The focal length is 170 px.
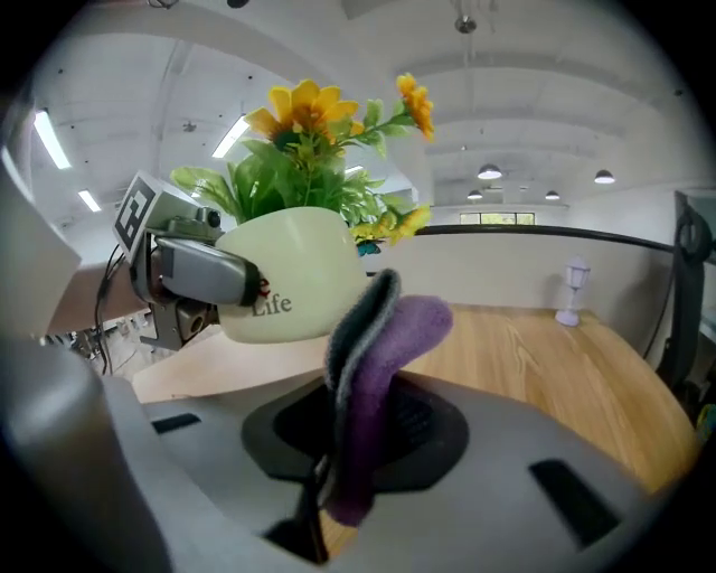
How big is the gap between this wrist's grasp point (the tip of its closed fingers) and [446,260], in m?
0.518

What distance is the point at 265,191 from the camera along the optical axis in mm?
89

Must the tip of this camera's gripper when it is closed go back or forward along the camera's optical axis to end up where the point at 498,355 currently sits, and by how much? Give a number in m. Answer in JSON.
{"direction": "forward", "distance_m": 0.167}

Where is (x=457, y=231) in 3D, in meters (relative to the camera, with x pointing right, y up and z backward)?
(0.315, 0.163, -0.475)

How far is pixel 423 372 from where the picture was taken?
0.918ft

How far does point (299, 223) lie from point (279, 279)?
3.3 cm

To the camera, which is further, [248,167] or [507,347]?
[507,347]

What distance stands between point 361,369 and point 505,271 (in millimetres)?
578

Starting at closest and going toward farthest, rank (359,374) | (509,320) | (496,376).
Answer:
(359,374), (496,376), (509,320)

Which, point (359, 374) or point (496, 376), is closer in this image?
point (359, 374)

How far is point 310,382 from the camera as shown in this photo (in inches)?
3.24

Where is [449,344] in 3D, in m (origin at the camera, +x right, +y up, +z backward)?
(0.209, -0.140, -0.343)

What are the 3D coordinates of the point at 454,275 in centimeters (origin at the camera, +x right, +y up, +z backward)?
(32.1, 2.2, -50.9)

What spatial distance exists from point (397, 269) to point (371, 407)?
55.0 cm

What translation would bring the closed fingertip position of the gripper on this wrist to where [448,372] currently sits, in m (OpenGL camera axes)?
(0.174, -0.112, -0.161)

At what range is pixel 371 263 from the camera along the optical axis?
2.111 ft

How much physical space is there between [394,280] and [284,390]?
80 mm

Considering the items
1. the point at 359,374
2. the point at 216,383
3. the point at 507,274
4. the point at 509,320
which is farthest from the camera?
the point at 507,274

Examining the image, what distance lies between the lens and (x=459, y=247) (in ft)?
1.580

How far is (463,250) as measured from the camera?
476mm

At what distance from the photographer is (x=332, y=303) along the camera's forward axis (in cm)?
9.6

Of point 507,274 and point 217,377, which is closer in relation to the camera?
point 217,377

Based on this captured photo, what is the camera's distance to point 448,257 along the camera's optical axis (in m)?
0.506

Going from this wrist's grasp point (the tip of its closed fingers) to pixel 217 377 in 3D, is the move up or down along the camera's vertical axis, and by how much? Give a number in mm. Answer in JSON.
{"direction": "down", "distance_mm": 159}

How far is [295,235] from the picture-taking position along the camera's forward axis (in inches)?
3.42

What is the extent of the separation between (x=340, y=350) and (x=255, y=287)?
2.17 inches

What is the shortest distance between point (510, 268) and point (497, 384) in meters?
0.380
